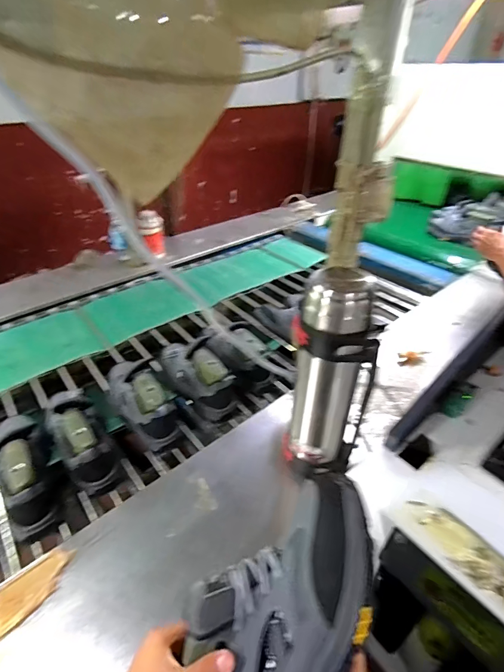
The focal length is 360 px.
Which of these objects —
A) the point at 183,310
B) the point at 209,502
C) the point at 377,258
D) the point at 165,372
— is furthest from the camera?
the point at 377,258

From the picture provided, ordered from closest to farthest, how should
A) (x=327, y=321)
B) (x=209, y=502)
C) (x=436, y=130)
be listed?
1. (x=327, y=321)
2. (x=209, y=502)
3. (x=436, y=130)

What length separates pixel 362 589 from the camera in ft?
1.032

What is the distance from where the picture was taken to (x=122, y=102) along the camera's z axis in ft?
0.990

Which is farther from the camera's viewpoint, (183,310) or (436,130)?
(436,130)

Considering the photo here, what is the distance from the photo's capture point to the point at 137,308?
1180 mm

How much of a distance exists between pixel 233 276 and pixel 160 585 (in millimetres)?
1045

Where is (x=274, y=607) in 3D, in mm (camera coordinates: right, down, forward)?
(20, 244, 325)

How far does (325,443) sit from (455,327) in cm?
70.5

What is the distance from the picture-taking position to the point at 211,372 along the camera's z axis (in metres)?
0.803

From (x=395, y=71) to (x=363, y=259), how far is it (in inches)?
40.60

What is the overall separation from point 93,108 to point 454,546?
2.046 ft

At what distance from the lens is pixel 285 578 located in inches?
13.24

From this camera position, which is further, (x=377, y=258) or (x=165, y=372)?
(x=377, y=258)

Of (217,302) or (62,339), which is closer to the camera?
(62,339)

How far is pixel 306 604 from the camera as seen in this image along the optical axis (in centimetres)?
31.9

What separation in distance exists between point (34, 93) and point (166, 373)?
0.712 meters

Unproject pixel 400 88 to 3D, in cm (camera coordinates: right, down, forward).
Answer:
(74.6, -124.8, 182.3)

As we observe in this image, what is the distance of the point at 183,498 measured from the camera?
2.165ft

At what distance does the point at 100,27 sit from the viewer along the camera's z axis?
0.270 meters

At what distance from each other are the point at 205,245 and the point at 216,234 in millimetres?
104

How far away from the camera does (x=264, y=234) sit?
5.668ft

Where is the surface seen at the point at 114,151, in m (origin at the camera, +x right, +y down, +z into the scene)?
(-0.120, -0.160, 0.315)
